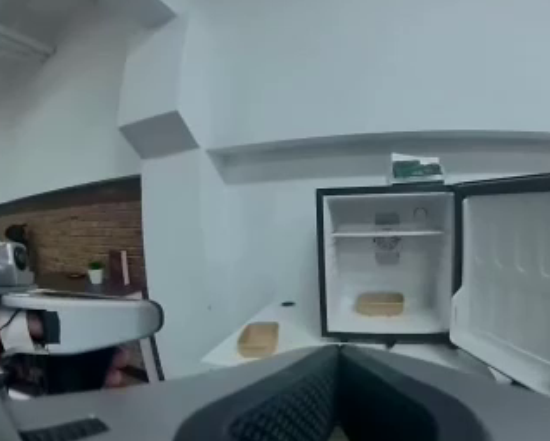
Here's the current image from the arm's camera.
Given pixel <208, 308> and pixel <383, 78>, the farther one from the lens is pixel <208, 308>.
The picture puts pixel <217, 286> at a depth of 128.1 cm.
Looking through the camera, pixel <372, 239> is about 89.6 cm away.
Out of pixel <258, 38> and pixel <405, 95>, closest to the camera is pixel <405, 95>.
The camera sees pixel <419, 108> at a depth of 84.6 cm.
The direct distance between pixel <372, 239> and pixel <383, 78> works out to 64.2 cm.
From pixel <405, 95> to pixel <258, 38> it is 72.6 cm.
